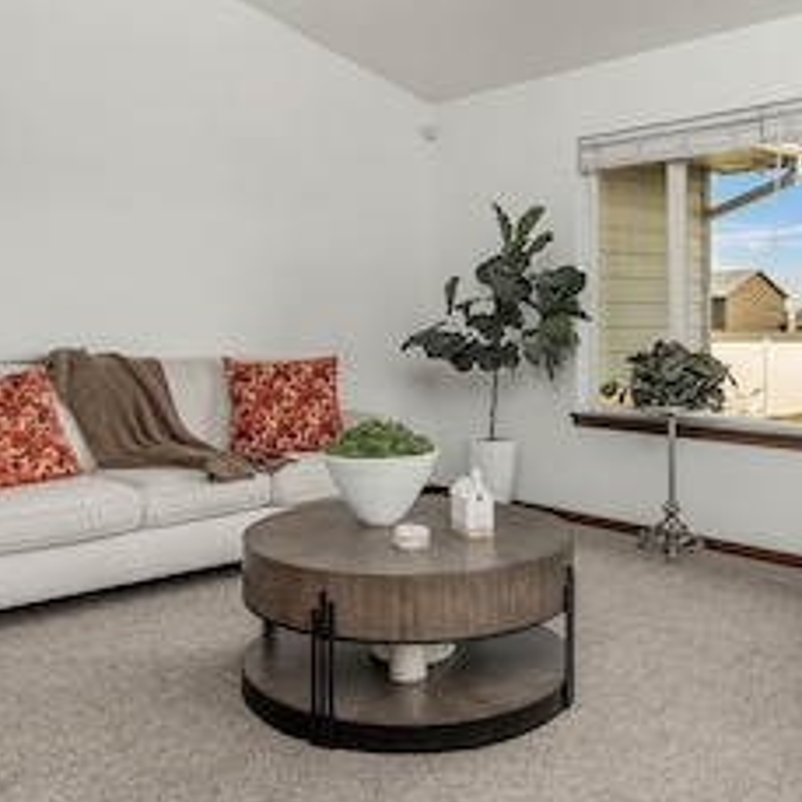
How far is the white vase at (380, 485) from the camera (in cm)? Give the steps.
Edges: (325, 463), (435, 463)
Actual size: about 34.3 cm
Apparent size = 435 - 325 = 110 px
Focal length: about 980 px
Depth = focal length * actual size / apparent size = 980 * 34.3 / 110 = 305.6 cm
